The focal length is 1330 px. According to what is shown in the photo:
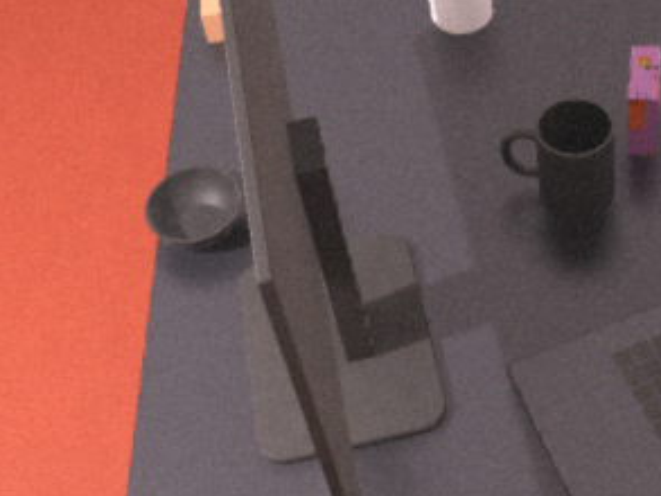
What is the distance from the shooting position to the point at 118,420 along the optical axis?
202.1 cm

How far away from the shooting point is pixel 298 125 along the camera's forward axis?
104.2 centimetres

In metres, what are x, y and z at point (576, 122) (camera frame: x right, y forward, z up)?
(0.239, 1.281, 0.121)

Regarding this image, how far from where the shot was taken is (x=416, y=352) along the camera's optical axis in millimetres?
1220

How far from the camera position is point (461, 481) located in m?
1.149

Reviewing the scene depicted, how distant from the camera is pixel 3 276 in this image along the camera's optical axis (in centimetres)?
222.3

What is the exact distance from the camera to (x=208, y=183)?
1.370m

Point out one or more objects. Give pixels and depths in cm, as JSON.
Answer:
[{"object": "monitor", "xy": [398, 321], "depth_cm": 124.3}, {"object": "bowl", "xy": [192, 206], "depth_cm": 137.5}, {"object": "box", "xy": [644, 100], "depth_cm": 126.0}]

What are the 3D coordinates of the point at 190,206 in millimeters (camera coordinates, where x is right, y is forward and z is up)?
(-143, 1375, 43)

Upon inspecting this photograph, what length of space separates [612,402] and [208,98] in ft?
1.891

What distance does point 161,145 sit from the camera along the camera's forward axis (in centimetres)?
234.3

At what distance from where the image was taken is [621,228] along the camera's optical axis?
127.6cm
